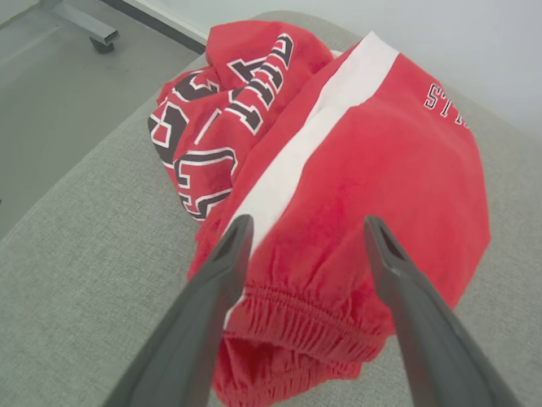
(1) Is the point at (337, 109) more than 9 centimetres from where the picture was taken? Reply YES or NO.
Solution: YES
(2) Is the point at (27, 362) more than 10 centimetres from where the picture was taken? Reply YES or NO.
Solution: YES
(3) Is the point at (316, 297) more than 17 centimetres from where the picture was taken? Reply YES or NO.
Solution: NO
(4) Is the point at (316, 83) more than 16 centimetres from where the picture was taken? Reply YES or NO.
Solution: YES
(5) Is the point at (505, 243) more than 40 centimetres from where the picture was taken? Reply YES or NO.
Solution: NO
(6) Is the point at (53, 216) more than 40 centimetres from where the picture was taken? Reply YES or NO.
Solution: NO
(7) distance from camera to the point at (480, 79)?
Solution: 42 centimetres
